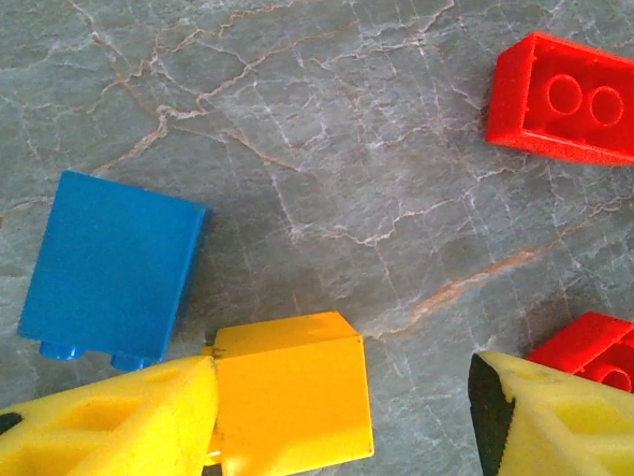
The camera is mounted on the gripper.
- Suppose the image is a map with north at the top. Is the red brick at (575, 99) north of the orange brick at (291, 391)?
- Yes.
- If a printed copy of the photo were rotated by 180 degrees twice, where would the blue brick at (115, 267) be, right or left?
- Left.
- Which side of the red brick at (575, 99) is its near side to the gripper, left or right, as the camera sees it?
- Left.
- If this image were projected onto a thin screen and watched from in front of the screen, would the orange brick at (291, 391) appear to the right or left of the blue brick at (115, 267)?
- Right.
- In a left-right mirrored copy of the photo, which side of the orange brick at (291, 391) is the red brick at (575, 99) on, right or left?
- Left.
